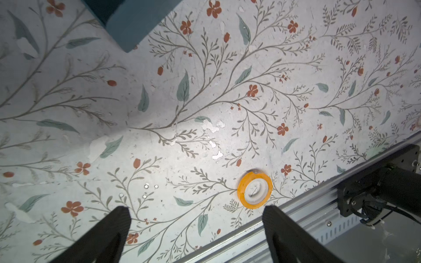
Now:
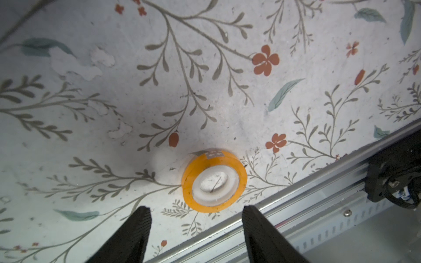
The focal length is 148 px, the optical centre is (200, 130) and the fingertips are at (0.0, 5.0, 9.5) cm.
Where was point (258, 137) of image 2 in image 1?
[277, 165]
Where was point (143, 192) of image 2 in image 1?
[218, 191]
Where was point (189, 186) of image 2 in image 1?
[243, 190]
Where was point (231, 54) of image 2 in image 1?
[268, 126]
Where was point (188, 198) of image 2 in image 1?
[241, 197]
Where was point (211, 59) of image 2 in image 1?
[261, 127]
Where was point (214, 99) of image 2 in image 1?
[259, 144]
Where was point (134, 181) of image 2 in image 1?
[215, 183]
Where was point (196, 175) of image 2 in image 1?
[247, 183]
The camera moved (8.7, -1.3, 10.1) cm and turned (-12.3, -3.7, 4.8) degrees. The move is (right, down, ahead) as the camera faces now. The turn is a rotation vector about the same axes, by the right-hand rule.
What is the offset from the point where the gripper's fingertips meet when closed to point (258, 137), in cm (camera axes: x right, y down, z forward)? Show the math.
Same point in image 1: (277, 165)
Lens distortion: small
Without the rotation = (277, 165) rotated by (12.3, 3.7, -4.8) degrees = (289, 126)
Parallax in x = 289 - 258 = 31 px
Pixels from centre = 289 - 200 = 89 px
Depth = (focal length * move right - pixels from centre * move ahead) / parallax = (148 * 8.7 - 89 * 10.1) / 31 = (1287.6 - 898.9) / 31 = 388.7 / 31 = 12.5 cm
Right of the camera = (x - centre x) * depth / focal length = (258 - 200) * 12.5 / 148 = 4.9 cm
Down from the camera = (y - centre y) * depth / focal length = (137 - 130) * 12.5 / 148 = 0.6 cm
Offset = (right, down, depth) - fingertips = (4.9, 0.6, 12.5) - (0.0, 5.0, 9.5) = (4.9, -4.4, 3.0) cm
Between the fingers? no
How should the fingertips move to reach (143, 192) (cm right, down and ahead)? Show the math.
Same point in image 1: (218, 191)
Lens distortion: small
Without the rotation = (218, 191) rotated by (12.3, 3.7, -4.8) degrees = (230, 155)
Parallax in x = 230 - 143 = 87 px
Pixels from centre = 230 - 200 = 30 px
Depth = (focal length * move right - pixels from centre * move ahead) / parallax = (148 * 8.7 - 30 * 10.1) / 87 = (1287.6 - 303) / 87 = 984.6 / 87 = 11.3 cm
Right of the camera ~ -4.3 cm
Down from the camera ~ 4.5 cm
Offset = (right, down, depth) - fingertips = (-4.3, 4.5, 11.3) - (0.0, 5.0, 9.5) = (-4.3, -0.5, 1.8) cm
Between the fingers? no
